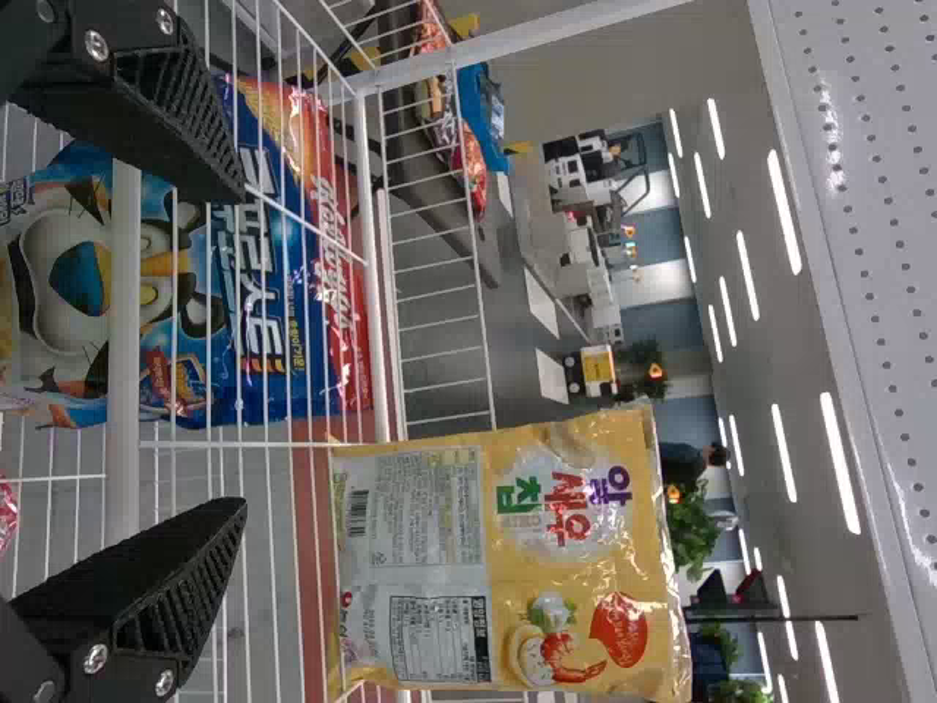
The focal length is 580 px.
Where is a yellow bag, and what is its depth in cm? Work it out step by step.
Position in the image: (505, 560)
Endpoints: (340, 569), (670, 555)
Size in the image = sqrt((670 - 340)^2 + (569 - 555)^2) = 330 px
Real size: about 21.6 cm
Distance = focal length * real size / size in the image = 580 * 21.6 / 330 = 38.0 cm
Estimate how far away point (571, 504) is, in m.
0.366
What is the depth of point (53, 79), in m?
0.099
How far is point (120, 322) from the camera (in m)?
0.256
